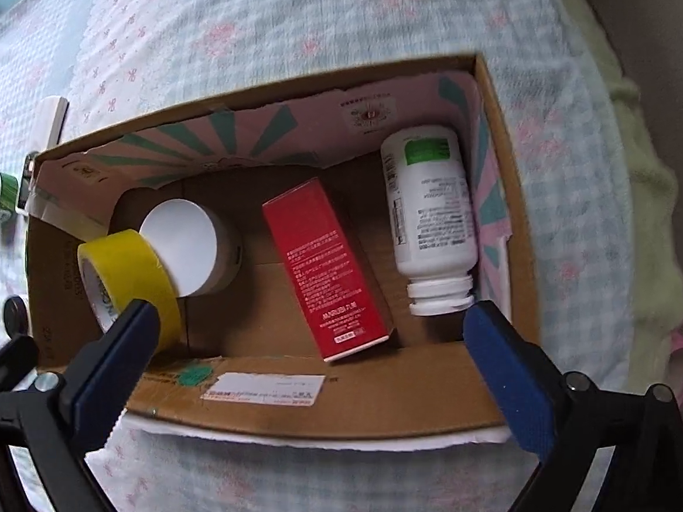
Input: ok so the red carton at (327, 265) and the cardboard box at (310, 412), which one is further away from the camera in this shot
Output: The red carton
Input: Find the real distance, not the image one, between the white pill bottle at (433, 207) and the round white-lidded tin at (187, 248).
Output: 6.2 inches
Input: Would a 3.2 inches slot accommodate the red carton at (327, 265) widthwise? True or false?
Output: True
Input: What is the distance between the camera and the yellow tape roll at (133, 277)?
Output: 8.2 inches
Input: How long is it, the red carton at (327, 265)?
Output: 4.1 inches
